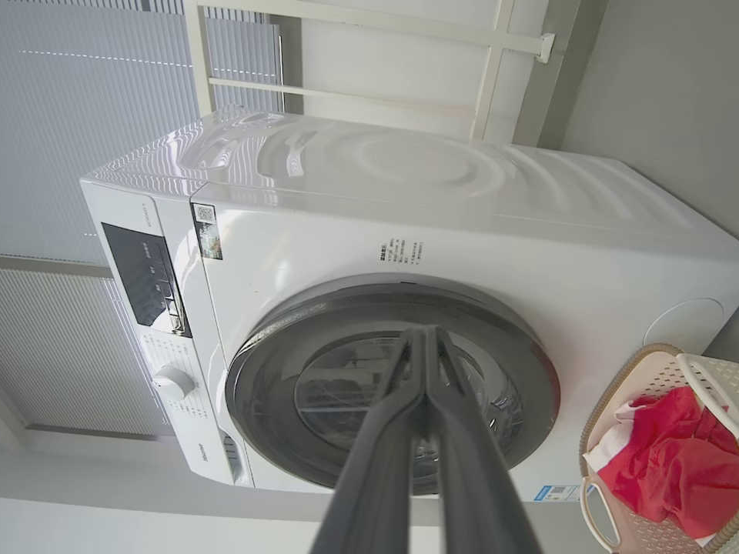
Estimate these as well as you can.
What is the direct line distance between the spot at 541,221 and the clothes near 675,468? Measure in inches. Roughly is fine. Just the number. 13
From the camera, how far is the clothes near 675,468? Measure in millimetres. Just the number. 362
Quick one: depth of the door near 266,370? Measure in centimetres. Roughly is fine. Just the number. 51
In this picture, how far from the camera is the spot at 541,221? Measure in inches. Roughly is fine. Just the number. 17
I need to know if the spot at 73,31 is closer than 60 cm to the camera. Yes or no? no
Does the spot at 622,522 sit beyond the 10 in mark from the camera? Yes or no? yes
